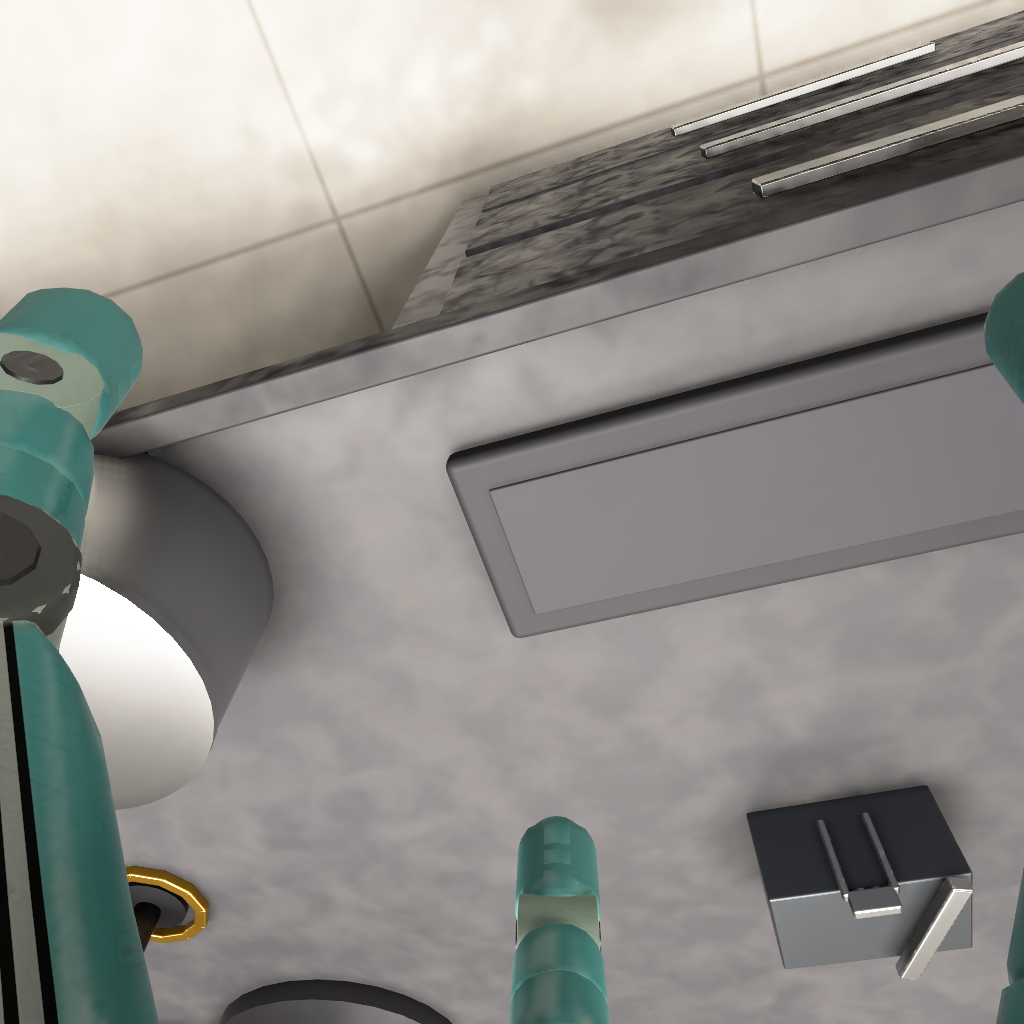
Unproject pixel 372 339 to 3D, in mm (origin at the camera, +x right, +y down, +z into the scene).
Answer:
(-73, -90, 395)

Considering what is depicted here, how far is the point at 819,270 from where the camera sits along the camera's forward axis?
363 millimetres

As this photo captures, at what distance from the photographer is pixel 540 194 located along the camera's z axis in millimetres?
854

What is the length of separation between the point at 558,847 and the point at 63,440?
0.13m

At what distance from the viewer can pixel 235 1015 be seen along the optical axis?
0.73 m

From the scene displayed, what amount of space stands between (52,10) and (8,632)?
1241 mm

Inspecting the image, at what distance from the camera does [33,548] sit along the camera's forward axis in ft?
0.23

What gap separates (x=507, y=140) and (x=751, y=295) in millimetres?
776

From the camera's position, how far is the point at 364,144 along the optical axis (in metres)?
1.03

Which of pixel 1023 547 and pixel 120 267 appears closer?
pixel 1023 547

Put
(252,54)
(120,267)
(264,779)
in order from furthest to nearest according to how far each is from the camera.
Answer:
(120,267)
(252,54)
(264,779)

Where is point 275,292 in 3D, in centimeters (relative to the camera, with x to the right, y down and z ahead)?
(-35.8, -33.2, 114.7)

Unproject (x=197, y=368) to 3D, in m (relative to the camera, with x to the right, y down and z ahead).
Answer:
(-0.505, -0.230, 1.217)

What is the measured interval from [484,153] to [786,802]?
88.3 centimetres

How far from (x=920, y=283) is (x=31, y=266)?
1233 mm

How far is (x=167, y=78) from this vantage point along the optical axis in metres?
1.00

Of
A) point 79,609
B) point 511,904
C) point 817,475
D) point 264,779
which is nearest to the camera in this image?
point 79,609

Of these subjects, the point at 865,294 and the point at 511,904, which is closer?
the point at 865,294

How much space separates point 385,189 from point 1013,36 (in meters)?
0.75

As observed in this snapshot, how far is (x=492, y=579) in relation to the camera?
1.464ft

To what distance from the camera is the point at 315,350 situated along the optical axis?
1193mm

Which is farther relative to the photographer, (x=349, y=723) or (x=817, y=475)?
(x=349, y=723)

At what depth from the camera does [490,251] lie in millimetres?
658
